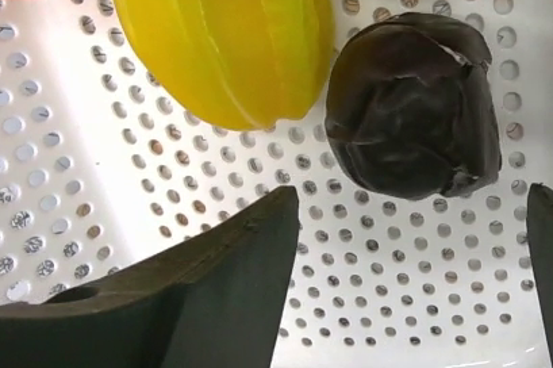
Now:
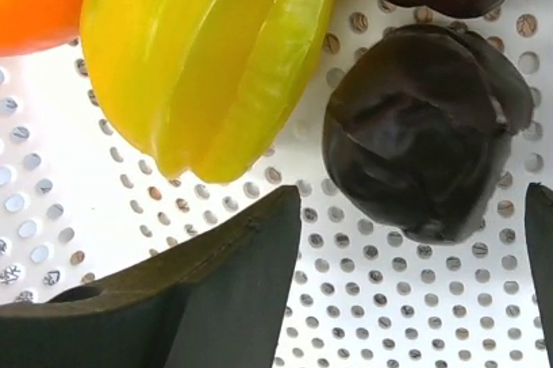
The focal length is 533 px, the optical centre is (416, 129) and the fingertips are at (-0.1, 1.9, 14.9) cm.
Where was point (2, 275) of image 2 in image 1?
[13, 219]
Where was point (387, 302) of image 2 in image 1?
[383, 270]
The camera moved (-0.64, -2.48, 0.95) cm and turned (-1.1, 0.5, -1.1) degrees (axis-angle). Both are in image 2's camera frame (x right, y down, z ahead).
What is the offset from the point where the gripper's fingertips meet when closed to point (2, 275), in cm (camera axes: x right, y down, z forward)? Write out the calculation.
In image 1: (13, 219)
Lens distortion: small
With the camera's turn undone = (13, 219) rotated by (1.1, -0.5, 1.1) degrees = (5, 201)
Disparity in y = 201 - 275 = -74 px
Pixels from centre = 201 - 129 = 72 px
Depth = (focal length × move down - pixels from centre × move ahead) / disparity = (533 × (-2.48) - 72 × 0.95) / (-74) = (-1321.84 - 68.4) / (-74) = -1390.24 / (-74) = 18.8 cm
Right of the camera ≈ -14.9 cm
Down from the camera ≈ 5.2 cm
Offset = (right, down, depth) - fingertips = (-14.9, 5.2, 18.8) - (-0.1, 1.9, 14.9) = (-14.8, 3.3, 3.9) cm
Would closing now pinch that exact spot? no
